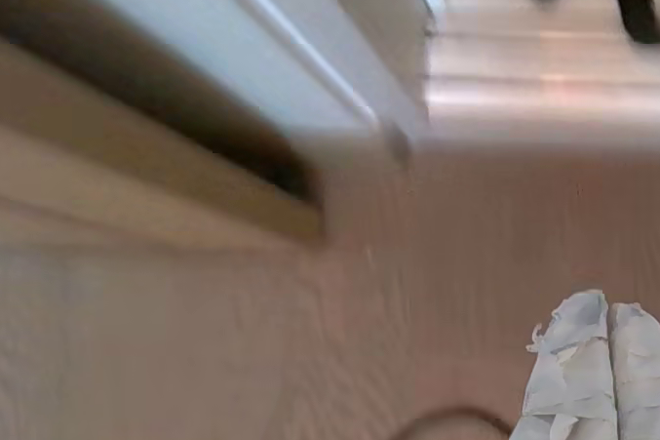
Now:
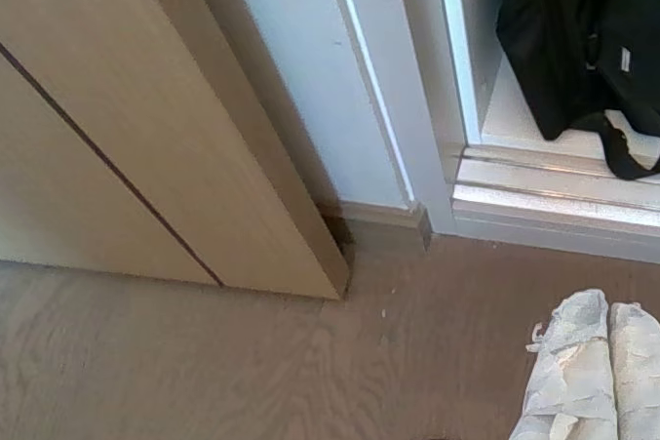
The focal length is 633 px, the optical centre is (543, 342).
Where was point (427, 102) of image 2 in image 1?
[356, 19]
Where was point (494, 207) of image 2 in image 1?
[481, 108]
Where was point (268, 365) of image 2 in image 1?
[255, 338]
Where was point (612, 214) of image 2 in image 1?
[636, 100]
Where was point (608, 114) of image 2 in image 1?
out of view
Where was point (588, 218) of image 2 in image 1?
[605, 113]
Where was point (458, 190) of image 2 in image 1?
[432, 90]
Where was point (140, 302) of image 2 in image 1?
[96, 276]
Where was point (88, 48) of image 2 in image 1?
out of view
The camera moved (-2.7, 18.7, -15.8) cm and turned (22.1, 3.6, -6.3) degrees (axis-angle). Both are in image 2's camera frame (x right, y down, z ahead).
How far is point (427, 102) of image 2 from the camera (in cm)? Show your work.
Match in image 1: (356, 19)
Lens distortion: small
Without the rotation = (356, 19) rotated by (-22.1, -3.6, 6.3) degrees = (356, 266)
Disparity in y = 266 - 102 = 164 px
Pixels from centre = 266 - 342 = -76 px
Depth = (focal length · move down - pixels from centre · move ahead) / disparity = (633 · 18.7 - (-76) · (-15.8)) / 164 = (11837.1 - 1200.8) / 164 = 10636.3 / 164 = 64.9 cm
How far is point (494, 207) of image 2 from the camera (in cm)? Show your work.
Match in image 1: (481, 108)
Lens distortion: small
Without the rotation = (481, 108) rotated by (-22.1, -3.6, 6.3) degrees = (457, 354)
Disparity in y = 354 - 207 = 147 px
Pixels from centre = 354 - 342 = 12 px
Depth = (focal length · move down - pixels from centre · move ahead) / disparity = (633 · 18.7 - 12 · (-15.8)) / 147 = (11837.1 - (-189.6)) / 147 = 12026.7 / 147 = 81.8 cm
